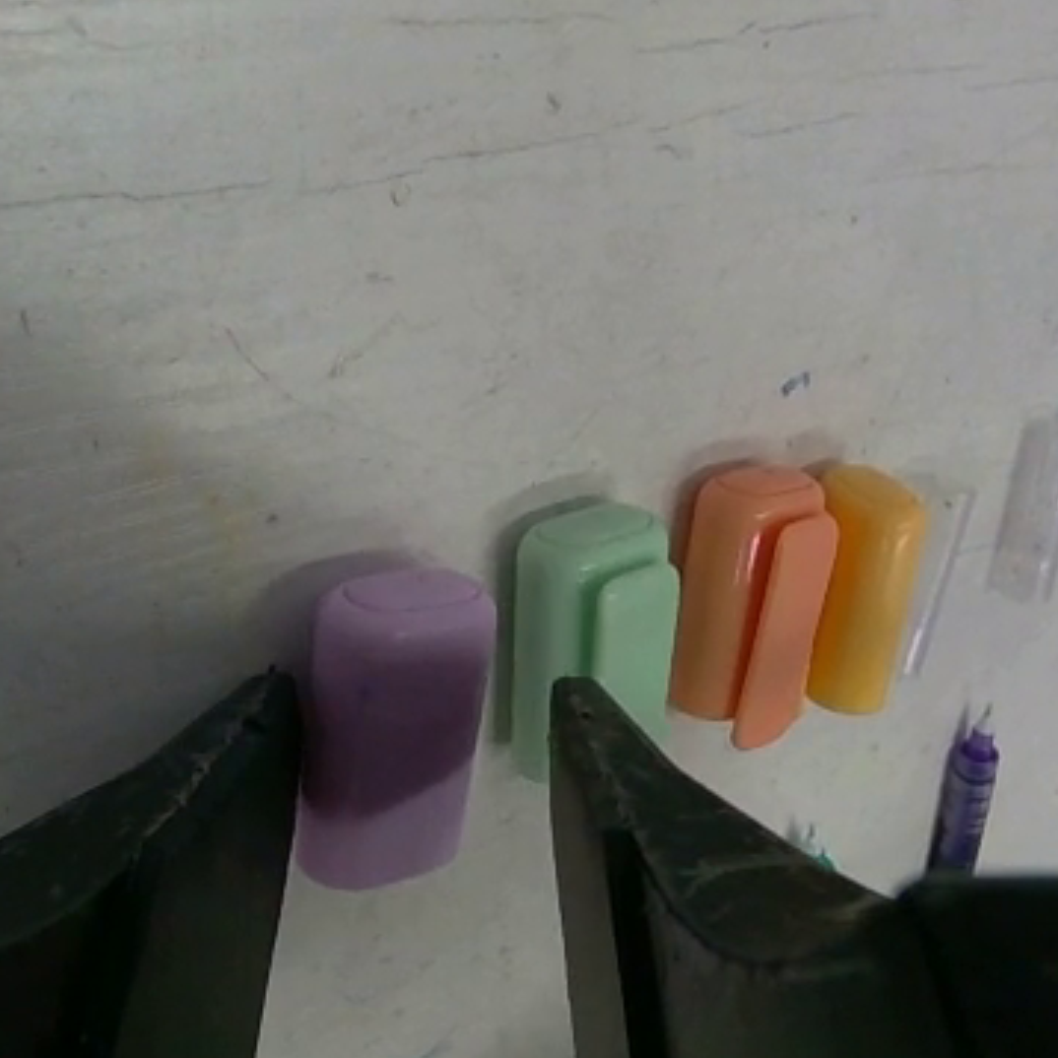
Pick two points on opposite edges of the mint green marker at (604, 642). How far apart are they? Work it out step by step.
Actual size ≈ 2.4 cm
Edge pixels: (514, 640), (673, 645)
Size in pixels = √((673 − 514)² + (645 − 640)²) = 159 px
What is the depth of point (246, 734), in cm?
12.1
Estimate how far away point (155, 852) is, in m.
0.087
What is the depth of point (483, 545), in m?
0.164
